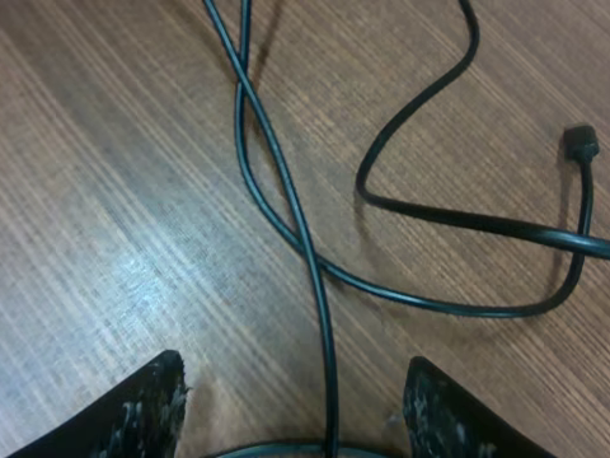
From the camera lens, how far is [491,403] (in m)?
0.138

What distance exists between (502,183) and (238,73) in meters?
0.112

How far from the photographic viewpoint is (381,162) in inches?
6.33

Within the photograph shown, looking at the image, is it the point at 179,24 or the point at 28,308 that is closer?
the point at 28,308

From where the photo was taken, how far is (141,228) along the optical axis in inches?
5.39

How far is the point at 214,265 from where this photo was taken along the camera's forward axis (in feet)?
0.450

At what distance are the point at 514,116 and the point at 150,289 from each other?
0.534 ft

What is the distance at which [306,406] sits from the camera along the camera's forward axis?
128 mm

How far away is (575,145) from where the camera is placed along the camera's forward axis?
168 millimetres

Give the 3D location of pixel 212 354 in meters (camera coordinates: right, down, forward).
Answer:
(-0.029, 0.039, 0.128)

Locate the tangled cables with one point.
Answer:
(323, 332)

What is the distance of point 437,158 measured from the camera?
16.5 centimetres

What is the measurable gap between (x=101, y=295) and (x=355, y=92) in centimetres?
12.1

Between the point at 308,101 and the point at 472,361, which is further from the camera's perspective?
the point at 308,101

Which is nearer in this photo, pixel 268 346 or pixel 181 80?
pixel 268 346

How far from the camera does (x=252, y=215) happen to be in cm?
14.5

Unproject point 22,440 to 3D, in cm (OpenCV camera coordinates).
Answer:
(-7.9, 5.9, 11.3)

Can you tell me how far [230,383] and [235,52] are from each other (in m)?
0.116
